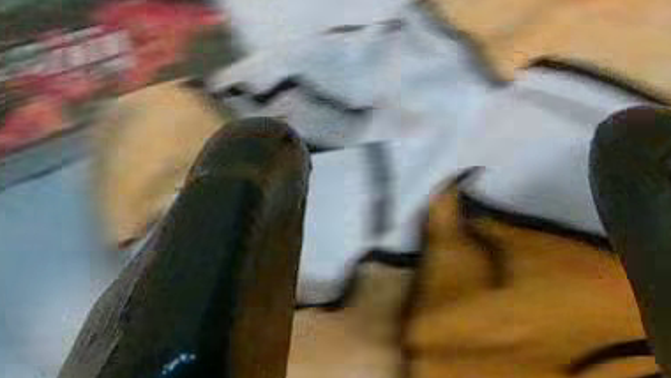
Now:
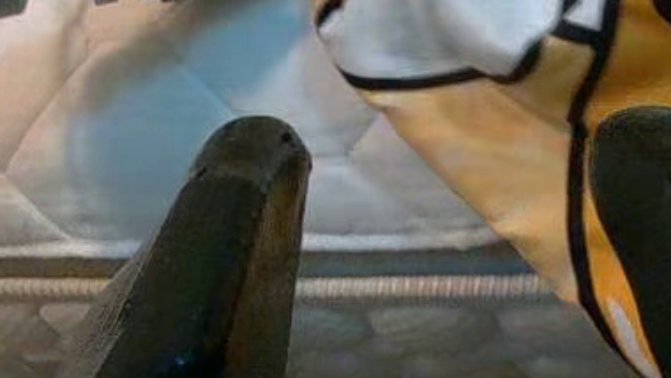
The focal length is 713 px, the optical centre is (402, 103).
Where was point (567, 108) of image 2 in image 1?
[392, 330]
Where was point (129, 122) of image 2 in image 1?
out of view
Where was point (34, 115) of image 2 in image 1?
out of view
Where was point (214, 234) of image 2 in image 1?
on the gripper
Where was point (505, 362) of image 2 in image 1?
out of view
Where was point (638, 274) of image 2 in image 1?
on the gripper
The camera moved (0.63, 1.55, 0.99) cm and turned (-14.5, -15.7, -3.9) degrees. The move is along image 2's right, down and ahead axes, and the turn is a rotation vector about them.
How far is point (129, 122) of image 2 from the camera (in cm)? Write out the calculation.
In image 1: out of view, so can't triangulate
Depth by eye ≈ 33.3 cm
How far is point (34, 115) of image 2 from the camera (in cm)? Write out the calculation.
In image 1: out of view, so can't triangulate
Depth by eye ≈ 34.9 cm
